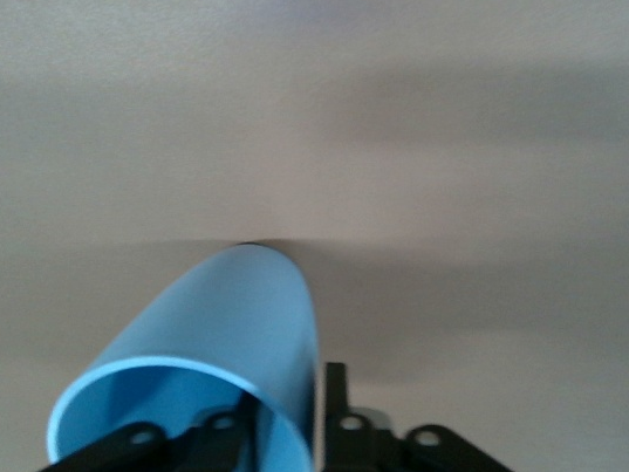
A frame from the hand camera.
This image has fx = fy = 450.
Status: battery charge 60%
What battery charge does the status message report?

The battery charge is reported as 60%.

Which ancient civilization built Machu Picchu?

Machu Picchu was built by the Inca in the 15th century.

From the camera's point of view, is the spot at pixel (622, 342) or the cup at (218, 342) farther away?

the spot at pixel (622, 342)

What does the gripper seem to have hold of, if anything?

A light blue cup, by its side

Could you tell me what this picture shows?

A light blue, cup-like object is tilted against a plain pale surface, with black gripper fingers at its open end.

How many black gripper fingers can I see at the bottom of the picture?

Two.

